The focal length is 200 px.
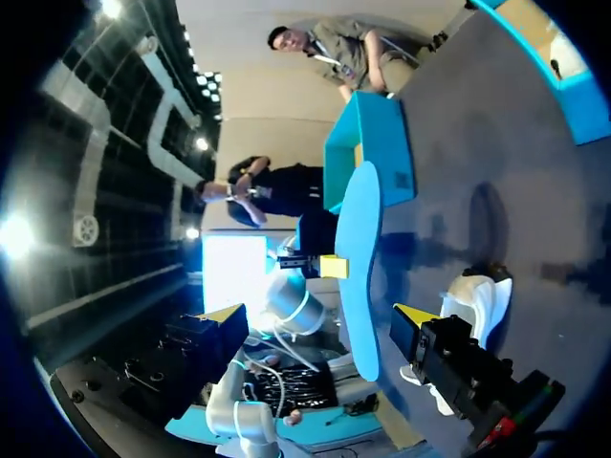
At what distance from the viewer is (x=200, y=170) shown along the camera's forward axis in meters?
4.87

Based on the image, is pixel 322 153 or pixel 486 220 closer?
pixel 486 220

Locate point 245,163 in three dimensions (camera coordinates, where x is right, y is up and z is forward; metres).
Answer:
(-0.508, 0.550, 1.574)

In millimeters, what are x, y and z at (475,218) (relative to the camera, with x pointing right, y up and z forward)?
(295, 21, 259)

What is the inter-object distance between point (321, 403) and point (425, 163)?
4.602ft

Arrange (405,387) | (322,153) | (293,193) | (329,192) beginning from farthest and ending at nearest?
(322,153) > (293,193) > (329,192) > (405,387)

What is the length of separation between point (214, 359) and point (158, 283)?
5.42 m

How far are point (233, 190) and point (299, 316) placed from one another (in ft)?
3.98

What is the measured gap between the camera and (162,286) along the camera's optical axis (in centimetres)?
400.6

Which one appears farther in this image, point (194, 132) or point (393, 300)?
point (194, 132)

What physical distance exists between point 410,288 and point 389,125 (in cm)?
42.6

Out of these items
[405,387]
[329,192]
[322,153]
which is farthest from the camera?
[322,153]

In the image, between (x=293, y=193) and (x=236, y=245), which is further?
(x=236, y=245)

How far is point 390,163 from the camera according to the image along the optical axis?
17.08 inches

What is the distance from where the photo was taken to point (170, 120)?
368.5 centimetres

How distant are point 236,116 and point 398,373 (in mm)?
2834

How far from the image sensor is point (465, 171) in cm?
27.6

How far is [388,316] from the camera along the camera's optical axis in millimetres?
540

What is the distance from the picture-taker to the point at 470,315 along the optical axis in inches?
8.47

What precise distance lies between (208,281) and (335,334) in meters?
1.59

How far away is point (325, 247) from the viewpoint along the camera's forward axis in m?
0.32

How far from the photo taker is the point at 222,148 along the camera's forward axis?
2.18 m

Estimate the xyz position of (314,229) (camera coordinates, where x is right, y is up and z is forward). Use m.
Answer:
(0.014, -0.002, 0.326)
